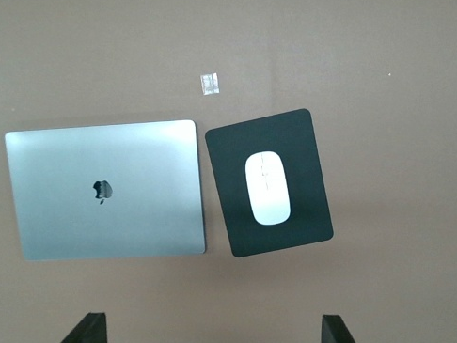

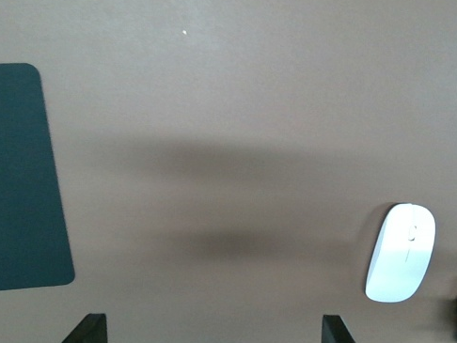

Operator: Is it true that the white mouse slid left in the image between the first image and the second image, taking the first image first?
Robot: No
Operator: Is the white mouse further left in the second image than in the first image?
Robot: No
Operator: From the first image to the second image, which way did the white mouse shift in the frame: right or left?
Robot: Right
